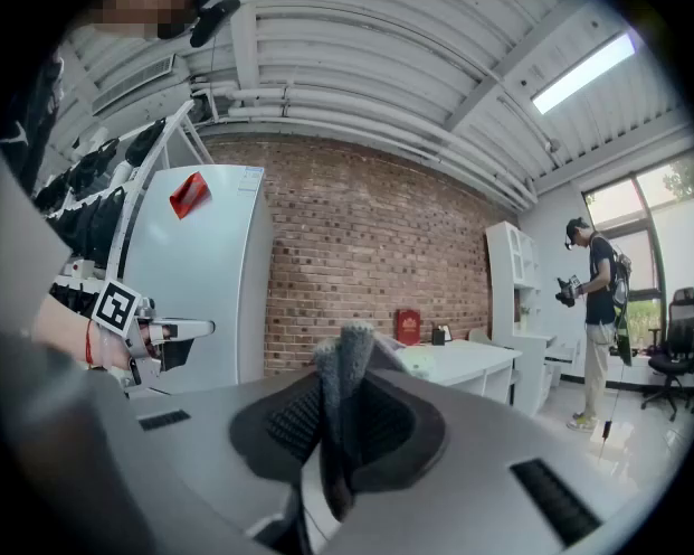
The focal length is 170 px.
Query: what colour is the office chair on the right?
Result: black
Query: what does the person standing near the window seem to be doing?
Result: handling a hand-held device
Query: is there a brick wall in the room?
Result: yes, there is
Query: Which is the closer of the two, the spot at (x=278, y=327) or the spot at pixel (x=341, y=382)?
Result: spot at pixel (x=341, y=382)
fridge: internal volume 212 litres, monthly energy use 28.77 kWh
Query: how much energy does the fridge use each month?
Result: 28.77 kWh
